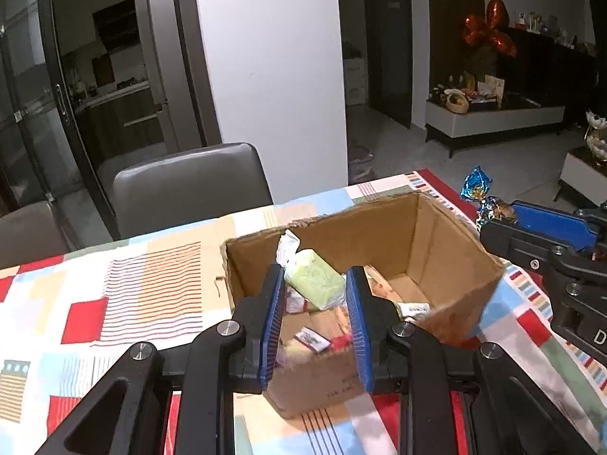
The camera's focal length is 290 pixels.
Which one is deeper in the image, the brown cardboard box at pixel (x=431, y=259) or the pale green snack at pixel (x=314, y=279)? It would be the brown cardboard box.
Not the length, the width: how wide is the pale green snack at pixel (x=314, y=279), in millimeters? That'd be about 17 millimeters.
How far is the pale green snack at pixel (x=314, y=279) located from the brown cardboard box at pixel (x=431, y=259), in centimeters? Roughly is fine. The distance is about 28 centimeters.
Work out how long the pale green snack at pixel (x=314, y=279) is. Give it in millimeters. It's 29 millimeters long.
